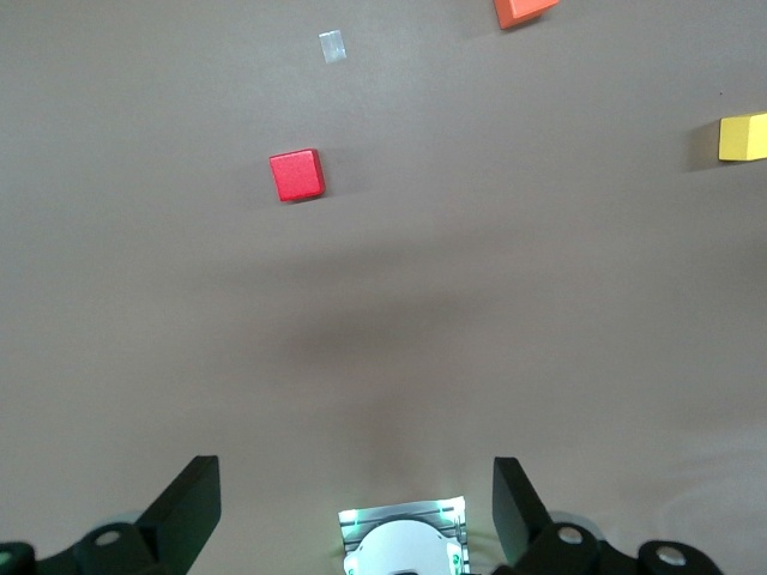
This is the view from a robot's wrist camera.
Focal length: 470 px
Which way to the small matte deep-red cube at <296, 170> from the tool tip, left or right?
Easy: left.

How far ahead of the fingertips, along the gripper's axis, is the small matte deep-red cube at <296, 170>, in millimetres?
About 361 millimetres along the axis.

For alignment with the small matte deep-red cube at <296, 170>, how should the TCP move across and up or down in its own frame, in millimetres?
Shift 90 millimetres left and 165 millimetres up.

